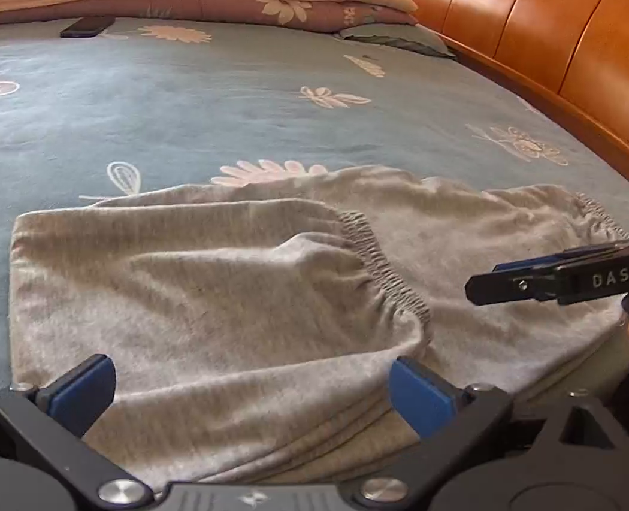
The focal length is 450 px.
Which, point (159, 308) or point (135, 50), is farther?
point (135, 50)

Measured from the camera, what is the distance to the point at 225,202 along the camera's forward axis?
0.329 meters

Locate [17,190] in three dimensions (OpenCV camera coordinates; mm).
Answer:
(-234, -53, 296)

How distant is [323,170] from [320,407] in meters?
0.296

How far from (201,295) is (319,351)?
0.243ft

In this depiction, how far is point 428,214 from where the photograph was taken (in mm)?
413

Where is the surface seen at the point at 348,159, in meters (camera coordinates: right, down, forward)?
(0.039, -0.107, 0.489)

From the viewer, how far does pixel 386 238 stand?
0.363 m

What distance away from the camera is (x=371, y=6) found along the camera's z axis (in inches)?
44.73

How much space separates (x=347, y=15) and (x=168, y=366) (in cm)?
116.4

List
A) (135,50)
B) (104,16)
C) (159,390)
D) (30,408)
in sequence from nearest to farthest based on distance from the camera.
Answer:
1. (30,408)
2. (159,390)
3. (135,50)
4. (104,16)

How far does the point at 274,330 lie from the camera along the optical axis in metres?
0.243

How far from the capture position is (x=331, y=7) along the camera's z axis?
108.5cm

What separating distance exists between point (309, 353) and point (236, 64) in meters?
0.586

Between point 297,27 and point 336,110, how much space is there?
23.99 inches

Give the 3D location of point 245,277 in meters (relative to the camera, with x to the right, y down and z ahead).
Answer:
(-0.039, 0.013, 0.256)

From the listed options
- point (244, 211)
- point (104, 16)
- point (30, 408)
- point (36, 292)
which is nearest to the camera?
point (30, 408)

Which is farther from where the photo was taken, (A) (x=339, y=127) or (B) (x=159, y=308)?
(A) (x=339, y=127)

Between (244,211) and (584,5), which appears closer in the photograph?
(244,211)

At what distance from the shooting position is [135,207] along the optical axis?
276 mm

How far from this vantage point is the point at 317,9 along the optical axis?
1069mm

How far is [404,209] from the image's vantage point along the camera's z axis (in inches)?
16.05

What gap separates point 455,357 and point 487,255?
0.130 m
